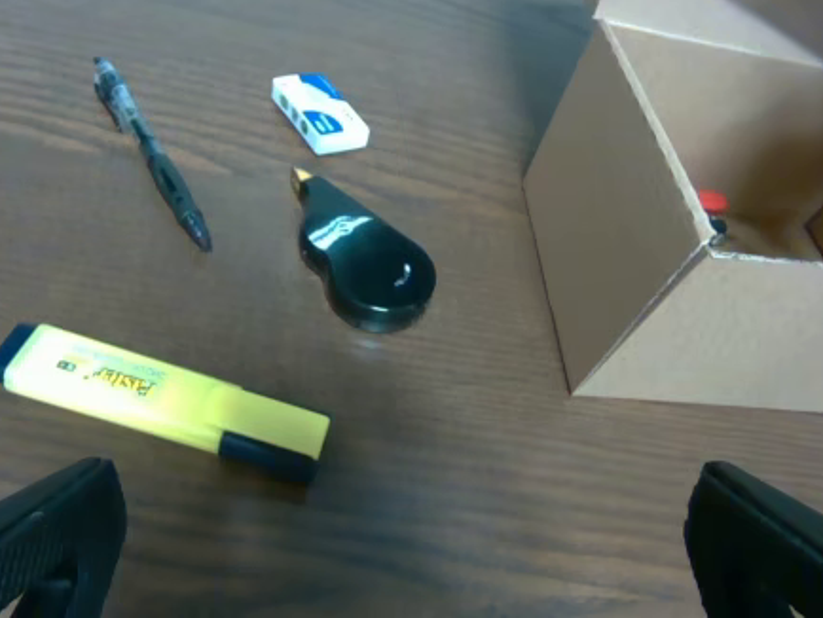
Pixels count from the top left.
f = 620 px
Q: Looking at the front of a transparency of this image, is the eraser near (x=327, y=122) on the left or right of the pen near (x=112, y=90)?
A: right
Q: With columns numbered from the left edge, is the column shift that would bring the highlighter near (x=52, y=364) to the centre negative or positive?
A: positive
Q: Which thirds line could the highlighter near (x=52, y=364) reach without crossing the centre of the frame: right or left?
A: left
Q: To back off from the pen near (x=112, y=90), should the gripper head left or right in the camera's view?
A: right
Q: If objects were handed over in order from the top of the image to the bottom, which of the highlighter near (x=52, y=364) or the eraser near (x=327, y=122) would be handed over last?
A: the highlighter
